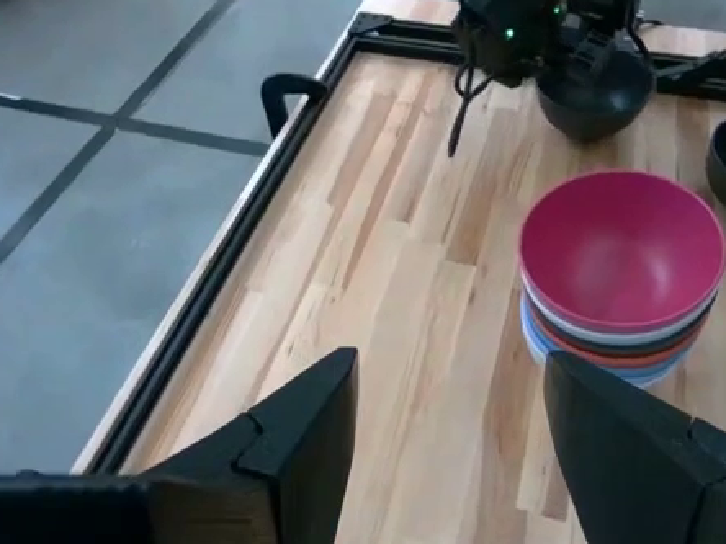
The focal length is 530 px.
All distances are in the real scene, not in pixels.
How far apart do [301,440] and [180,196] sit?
2.04 metres

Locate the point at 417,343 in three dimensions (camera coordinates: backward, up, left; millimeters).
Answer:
(-555, -76, -59)

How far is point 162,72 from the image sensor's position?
2.48 m

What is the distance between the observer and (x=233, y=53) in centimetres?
252.3

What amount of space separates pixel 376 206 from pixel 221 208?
4.430ft

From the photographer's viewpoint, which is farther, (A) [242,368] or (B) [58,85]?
(B) [58,85]

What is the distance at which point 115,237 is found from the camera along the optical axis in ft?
6.23

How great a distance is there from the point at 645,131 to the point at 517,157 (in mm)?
190

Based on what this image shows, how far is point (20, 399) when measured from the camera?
1.56 m

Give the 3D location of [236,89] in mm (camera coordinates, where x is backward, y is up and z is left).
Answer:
(-2351, 788, 539)

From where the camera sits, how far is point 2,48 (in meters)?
2.71

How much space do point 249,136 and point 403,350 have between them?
5.810 ft

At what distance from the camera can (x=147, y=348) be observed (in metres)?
0.58

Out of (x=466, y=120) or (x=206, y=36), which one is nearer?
(x=466, y=120)

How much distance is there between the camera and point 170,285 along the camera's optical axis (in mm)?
1741

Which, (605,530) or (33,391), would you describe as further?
(33,391)

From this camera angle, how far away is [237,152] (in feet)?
6.87
